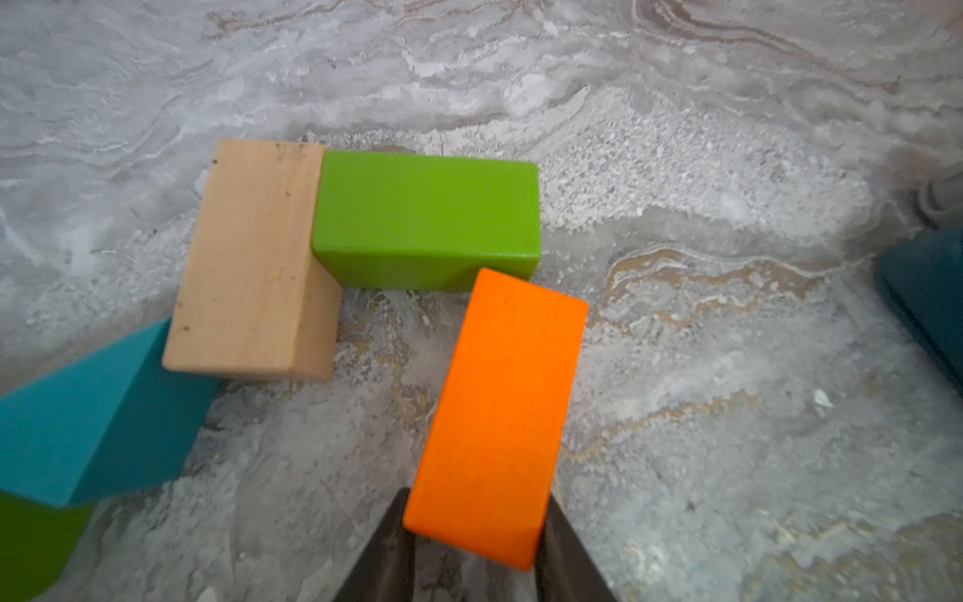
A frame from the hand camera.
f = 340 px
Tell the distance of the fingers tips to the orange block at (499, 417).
3.5cm

